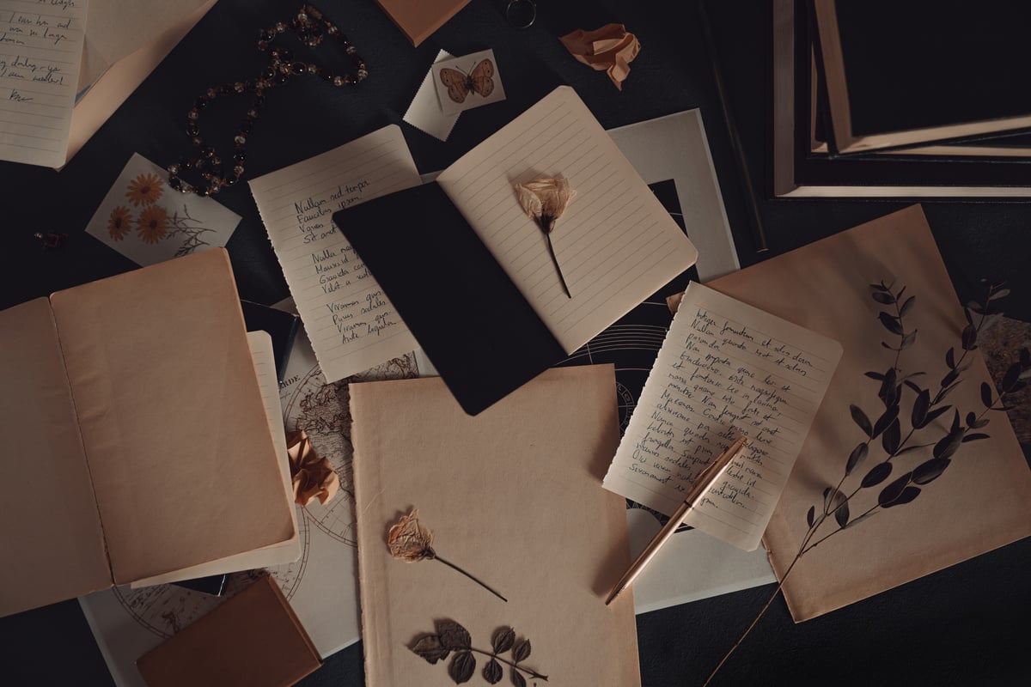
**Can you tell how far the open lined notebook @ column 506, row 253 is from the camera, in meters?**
0.507

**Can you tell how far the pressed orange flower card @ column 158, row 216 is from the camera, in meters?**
0.519

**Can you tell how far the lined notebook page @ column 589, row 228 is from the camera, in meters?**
0.508

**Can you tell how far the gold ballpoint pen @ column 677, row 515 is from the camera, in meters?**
0.501

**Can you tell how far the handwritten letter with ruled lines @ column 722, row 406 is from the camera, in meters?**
0.518

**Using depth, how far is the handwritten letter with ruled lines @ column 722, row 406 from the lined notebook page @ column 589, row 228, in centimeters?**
14.3

